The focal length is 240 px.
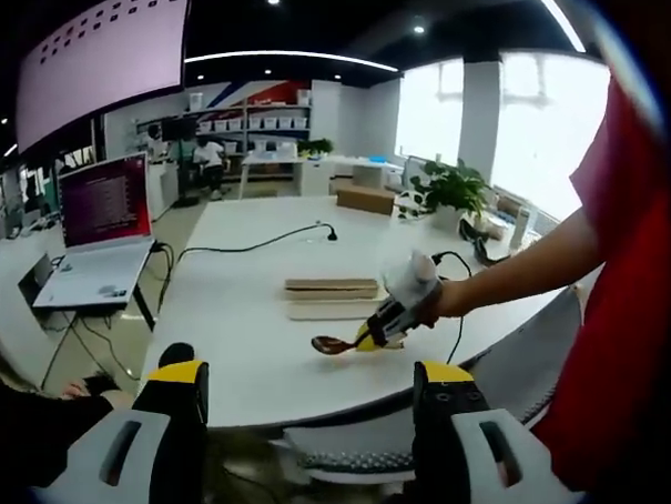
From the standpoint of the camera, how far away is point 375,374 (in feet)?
1.234

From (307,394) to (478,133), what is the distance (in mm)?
3344

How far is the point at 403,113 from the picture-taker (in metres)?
4.015

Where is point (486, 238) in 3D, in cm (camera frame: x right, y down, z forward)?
(73.3, -7.0, 96.9)

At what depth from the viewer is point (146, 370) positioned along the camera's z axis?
0.950ft

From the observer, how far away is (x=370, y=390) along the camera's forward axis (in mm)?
347

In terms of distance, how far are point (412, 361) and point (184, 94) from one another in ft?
22.983

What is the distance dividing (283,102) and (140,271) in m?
6.113

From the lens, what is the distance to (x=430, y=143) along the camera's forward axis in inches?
135.79

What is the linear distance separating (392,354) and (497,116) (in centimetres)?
311.7

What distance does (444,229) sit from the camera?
3.621 ft

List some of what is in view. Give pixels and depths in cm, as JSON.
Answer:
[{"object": "spoon", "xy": [334, 345], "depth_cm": 36.4}, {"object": "case", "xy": [331, 298], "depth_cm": 55.6}, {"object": "table", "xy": [240, 310], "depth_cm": 48.5}]

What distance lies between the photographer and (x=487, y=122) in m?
2.191

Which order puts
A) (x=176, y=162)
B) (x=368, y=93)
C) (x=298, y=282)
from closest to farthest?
(x=298, y=282) → (x=176, y=162) → (x=368, y=93)

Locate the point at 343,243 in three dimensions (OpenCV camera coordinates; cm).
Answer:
(2.7, -2.9, 83.2)

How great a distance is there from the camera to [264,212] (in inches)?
41.45

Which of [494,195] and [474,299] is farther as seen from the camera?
[494,195]

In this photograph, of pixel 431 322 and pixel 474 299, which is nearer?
pixel 474 299
